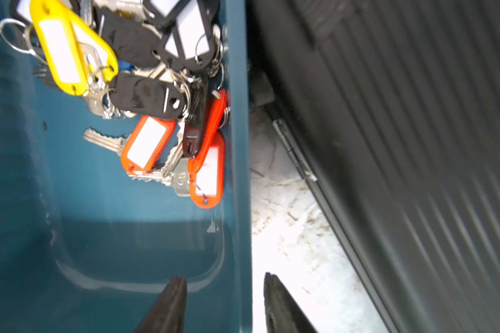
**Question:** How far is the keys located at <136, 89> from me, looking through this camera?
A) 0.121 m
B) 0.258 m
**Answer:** A

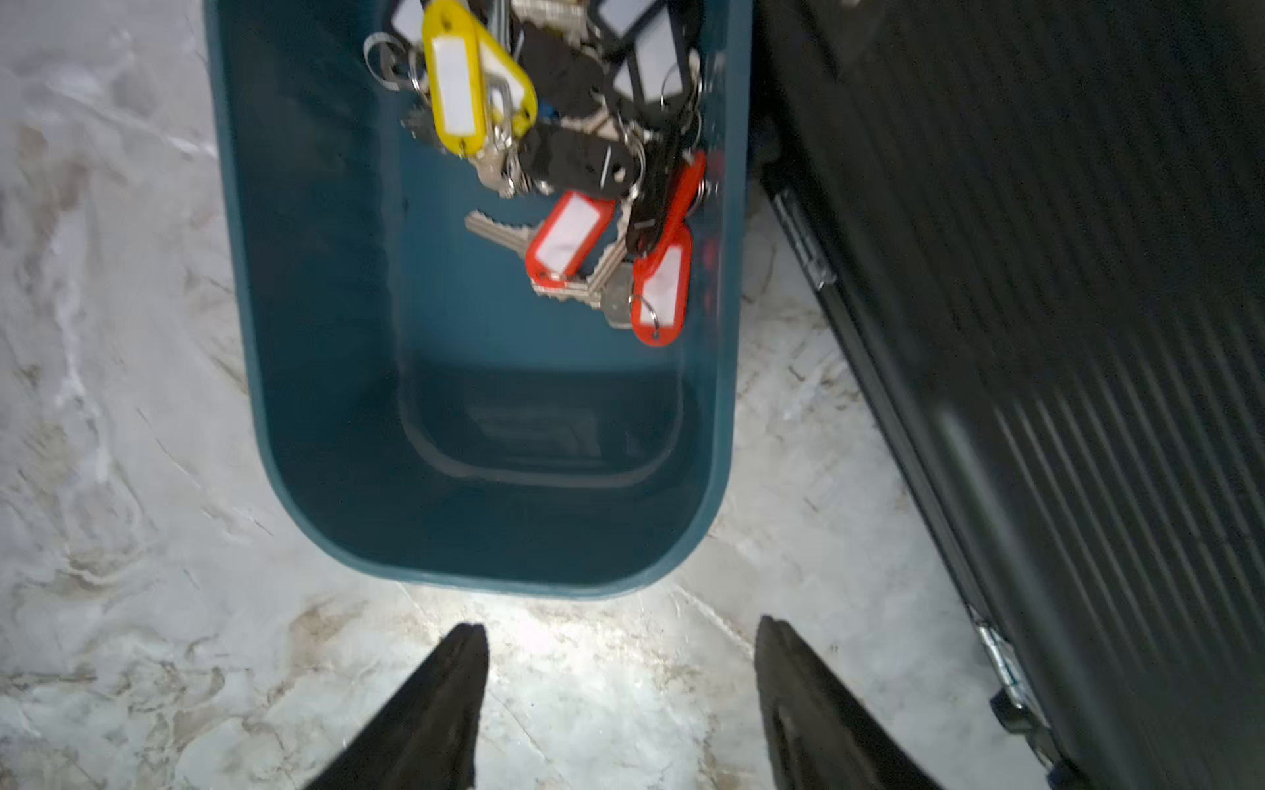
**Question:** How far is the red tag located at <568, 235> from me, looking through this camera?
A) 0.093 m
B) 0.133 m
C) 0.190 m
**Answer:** C

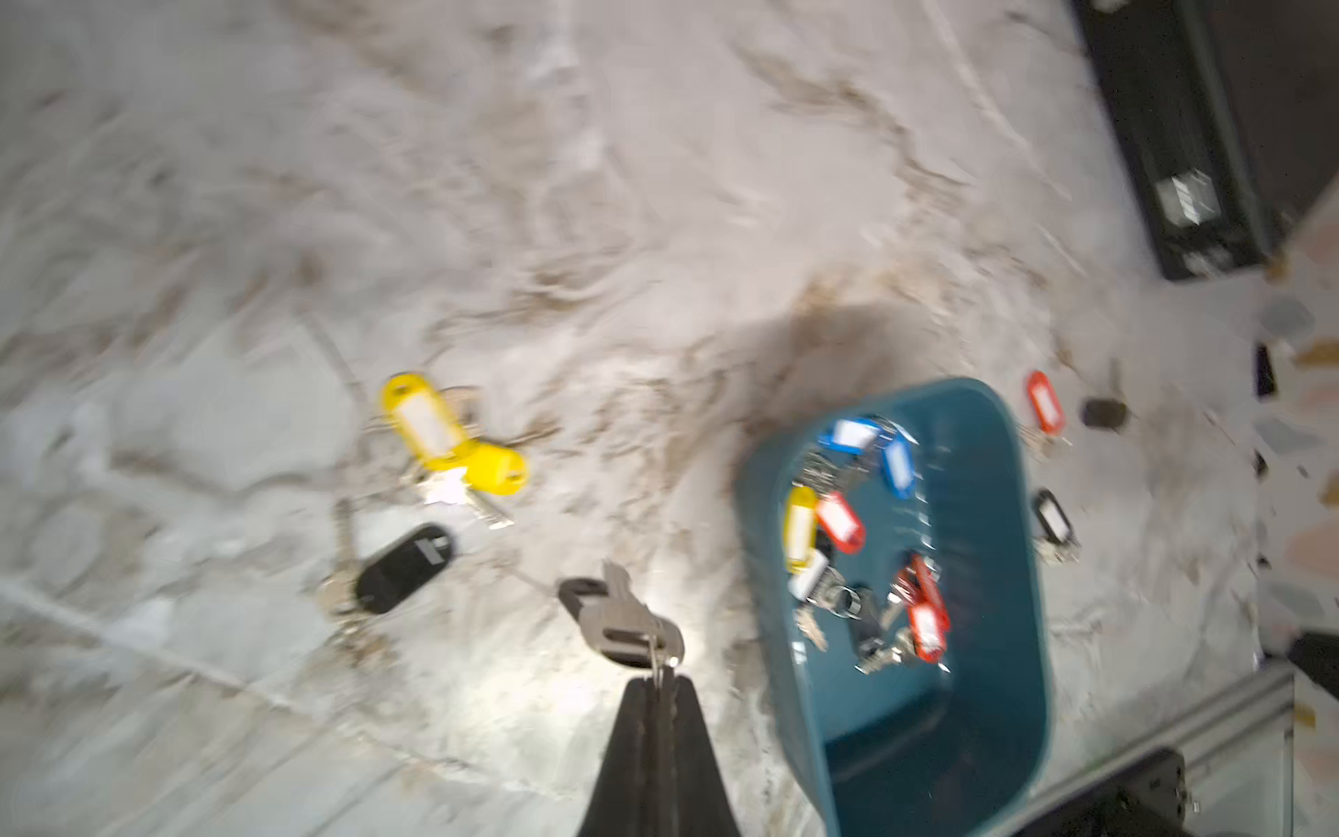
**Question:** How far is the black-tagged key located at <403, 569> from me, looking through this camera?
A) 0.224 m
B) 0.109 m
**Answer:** A

